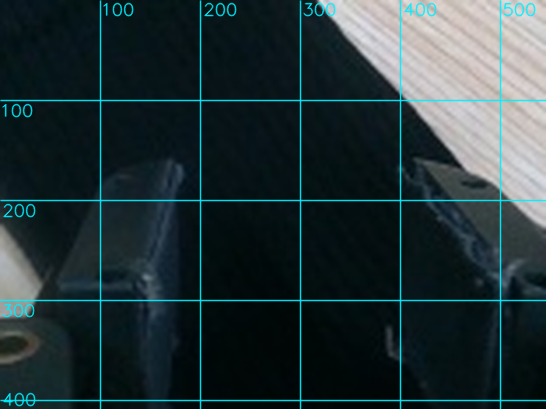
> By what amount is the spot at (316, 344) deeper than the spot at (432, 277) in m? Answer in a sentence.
In this image, the spot at (316, 344) is behind the spot at (432, 277) by roughly 0.024 metres.
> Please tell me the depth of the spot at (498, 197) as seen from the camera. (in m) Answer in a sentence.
The spot at (498, 197) is at a depth of 0.092 metres.
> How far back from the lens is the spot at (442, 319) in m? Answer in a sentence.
From the lens, the spot at (442, 319) is about 0.087 metres away.
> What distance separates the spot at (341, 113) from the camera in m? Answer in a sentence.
The estimated depth of the spot at (341, 113) from the camera is 0.134 metres.
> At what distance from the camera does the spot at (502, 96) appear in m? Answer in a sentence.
Seen from the camera, the spot at (502, 96) lies at a depth of 0.156 metres.
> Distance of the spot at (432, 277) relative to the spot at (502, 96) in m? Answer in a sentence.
The direct distance between the spot at (502, 96) and the spot at (432, 277) works out to 0.077 metres.
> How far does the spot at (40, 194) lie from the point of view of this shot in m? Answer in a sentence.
Seen from the camera, the spot at (40, 194) lies at a depth of 0.113 metres.
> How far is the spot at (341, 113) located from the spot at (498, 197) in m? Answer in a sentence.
The distance of the spot at (341, 113) from the spot at (498, 197) is about 0.047 metres.
